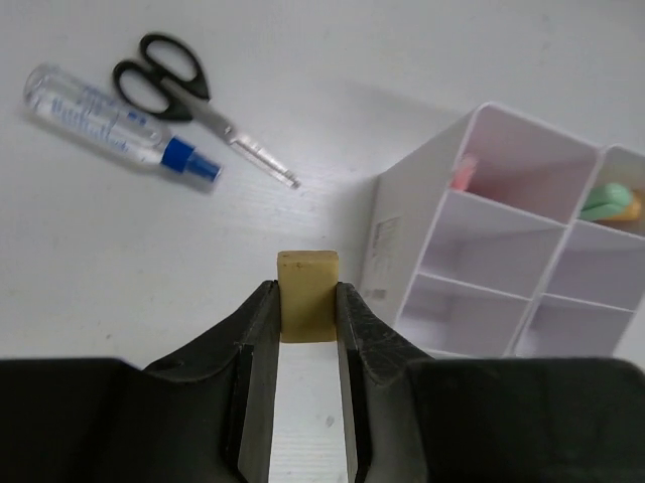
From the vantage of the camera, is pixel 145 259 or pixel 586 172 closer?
pixel 586 172

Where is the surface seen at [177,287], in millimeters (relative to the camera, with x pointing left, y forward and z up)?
(108, 288, -29)

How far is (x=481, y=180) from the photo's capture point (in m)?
0.313

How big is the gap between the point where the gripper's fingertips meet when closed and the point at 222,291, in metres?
0.165

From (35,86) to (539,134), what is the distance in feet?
1.049

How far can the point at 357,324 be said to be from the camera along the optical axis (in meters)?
0.100

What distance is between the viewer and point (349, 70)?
34.7 centimetres

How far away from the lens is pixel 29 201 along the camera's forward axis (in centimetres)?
26.4

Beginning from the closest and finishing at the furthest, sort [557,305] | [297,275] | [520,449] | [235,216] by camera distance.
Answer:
1. [520,449]
2. [297,275]
3. [235,216]
4. [557,305]

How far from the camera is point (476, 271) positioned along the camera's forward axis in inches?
13.07

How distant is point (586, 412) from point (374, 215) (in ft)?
1.008

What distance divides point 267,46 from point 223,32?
0.036 m

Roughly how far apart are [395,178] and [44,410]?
298 mm

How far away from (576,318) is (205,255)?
315mm

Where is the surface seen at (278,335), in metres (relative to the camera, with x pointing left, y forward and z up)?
(0.016, 0.134, -0.030)

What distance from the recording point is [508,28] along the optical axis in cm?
40.8

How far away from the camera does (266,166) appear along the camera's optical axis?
0.315 meters

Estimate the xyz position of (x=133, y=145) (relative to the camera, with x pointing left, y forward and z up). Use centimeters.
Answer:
(13.1, 26.7, 7.0)

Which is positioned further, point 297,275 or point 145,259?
point 145,259

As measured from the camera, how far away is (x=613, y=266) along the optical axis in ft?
1.048

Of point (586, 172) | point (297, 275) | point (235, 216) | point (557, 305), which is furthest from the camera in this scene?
point (557, 305)

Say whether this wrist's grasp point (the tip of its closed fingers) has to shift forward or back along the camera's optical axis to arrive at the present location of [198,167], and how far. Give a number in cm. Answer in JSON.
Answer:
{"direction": "forward", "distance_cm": 13.0}

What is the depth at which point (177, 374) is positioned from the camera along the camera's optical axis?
0.065 m

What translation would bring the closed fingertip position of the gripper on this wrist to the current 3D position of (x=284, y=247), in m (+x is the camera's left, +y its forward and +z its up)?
(0.027, 0.165, 0.016)

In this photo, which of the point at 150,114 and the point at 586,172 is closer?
the point at 586,172

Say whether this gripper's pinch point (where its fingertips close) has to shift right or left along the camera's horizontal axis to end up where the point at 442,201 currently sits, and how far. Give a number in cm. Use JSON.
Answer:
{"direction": "right", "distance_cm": 7.5}

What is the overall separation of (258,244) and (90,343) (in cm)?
13.5
